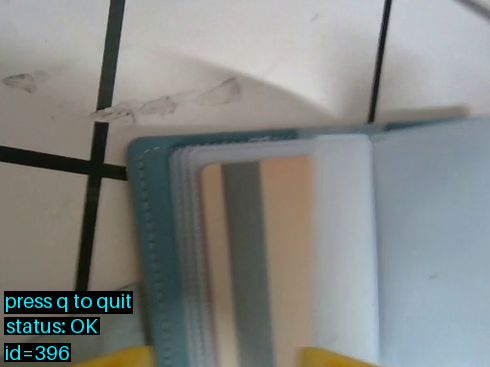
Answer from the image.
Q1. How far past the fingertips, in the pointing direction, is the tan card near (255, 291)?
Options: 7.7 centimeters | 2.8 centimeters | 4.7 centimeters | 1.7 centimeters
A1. 2.8 centimeters

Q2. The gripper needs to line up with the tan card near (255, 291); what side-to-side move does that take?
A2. Right 1.0 centimeters

